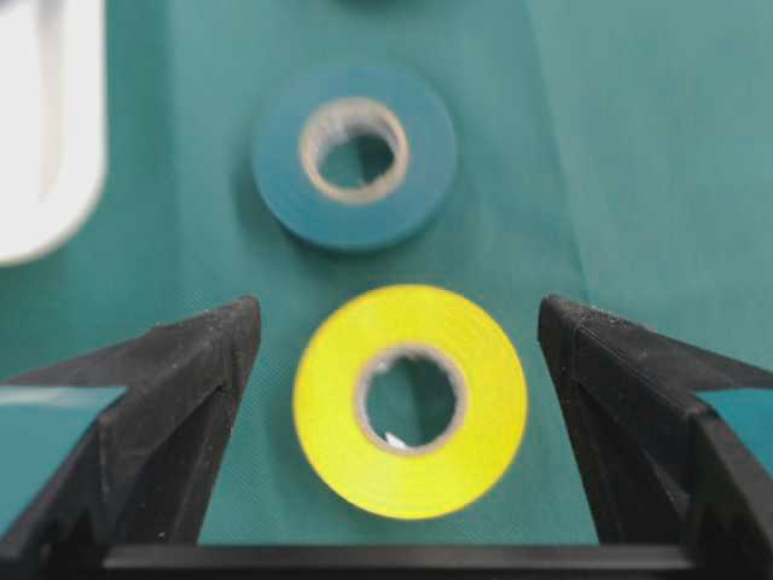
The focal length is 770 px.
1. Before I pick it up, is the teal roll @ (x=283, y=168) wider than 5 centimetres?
Yes
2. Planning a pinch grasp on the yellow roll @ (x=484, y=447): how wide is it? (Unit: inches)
2.9 inches
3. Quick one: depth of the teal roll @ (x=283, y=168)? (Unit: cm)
26.9 centimetres
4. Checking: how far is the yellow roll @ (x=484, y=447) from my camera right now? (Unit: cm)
24.3 centimetres
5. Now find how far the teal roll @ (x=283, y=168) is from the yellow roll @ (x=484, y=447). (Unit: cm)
11.7 centimetres
